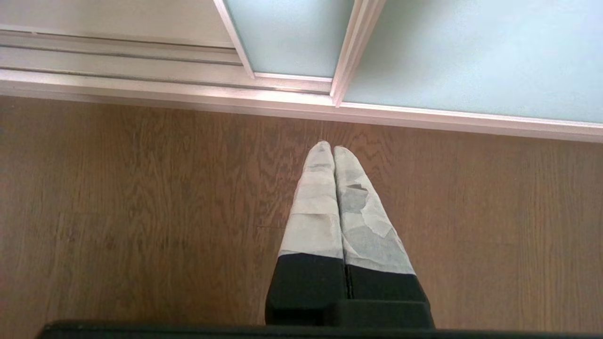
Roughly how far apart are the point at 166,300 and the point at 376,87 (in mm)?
558

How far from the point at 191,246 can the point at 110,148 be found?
0.261 meters

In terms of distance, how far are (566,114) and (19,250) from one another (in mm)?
1057

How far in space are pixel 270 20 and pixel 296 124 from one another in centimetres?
28.1

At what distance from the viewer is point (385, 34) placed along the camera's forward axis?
327mm

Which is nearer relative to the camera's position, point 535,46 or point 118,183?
point 535,46

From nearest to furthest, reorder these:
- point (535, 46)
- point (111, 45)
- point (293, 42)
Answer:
1. point (535, 46)
2. point (293, 42)
3. point (111, 45)

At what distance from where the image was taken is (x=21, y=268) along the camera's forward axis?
58.9 centimetres

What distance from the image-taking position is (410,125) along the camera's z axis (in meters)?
0.640

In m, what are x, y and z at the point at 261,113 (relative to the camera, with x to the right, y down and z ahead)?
(-0.085, -0.117, 0.619)

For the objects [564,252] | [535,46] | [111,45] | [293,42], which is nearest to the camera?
[535,46]

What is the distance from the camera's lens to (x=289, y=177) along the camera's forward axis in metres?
0.620

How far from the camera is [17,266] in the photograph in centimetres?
59.0

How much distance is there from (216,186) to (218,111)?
15.3cm

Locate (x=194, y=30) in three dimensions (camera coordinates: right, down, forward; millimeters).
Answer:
(-198, -256, 547)

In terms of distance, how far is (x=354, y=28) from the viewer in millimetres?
327

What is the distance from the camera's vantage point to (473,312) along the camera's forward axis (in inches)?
24.15

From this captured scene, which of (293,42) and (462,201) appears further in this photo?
(462,201)

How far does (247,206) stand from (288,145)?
0.491 feet

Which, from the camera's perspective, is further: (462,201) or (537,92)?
(462,201)

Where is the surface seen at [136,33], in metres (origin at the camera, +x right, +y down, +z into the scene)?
(-0.304, -0.250, 0.546)

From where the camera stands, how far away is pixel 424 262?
620 millimetres

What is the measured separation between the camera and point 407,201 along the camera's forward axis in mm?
630
